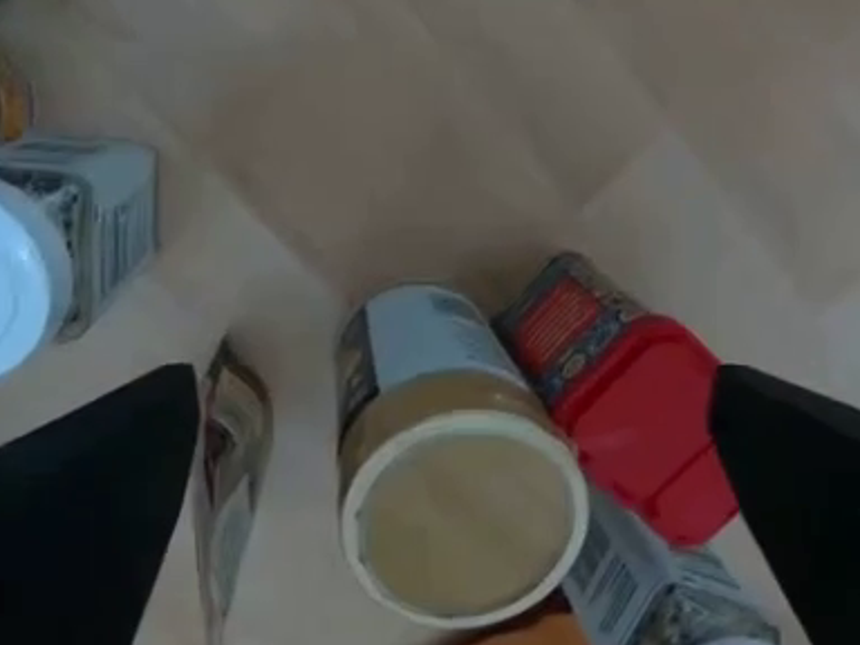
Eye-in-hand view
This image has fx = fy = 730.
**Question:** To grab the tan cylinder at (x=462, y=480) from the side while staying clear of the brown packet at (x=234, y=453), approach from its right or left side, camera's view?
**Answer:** right

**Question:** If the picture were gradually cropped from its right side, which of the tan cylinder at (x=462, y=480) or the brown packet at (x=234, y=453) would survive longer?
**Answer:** the brown packet

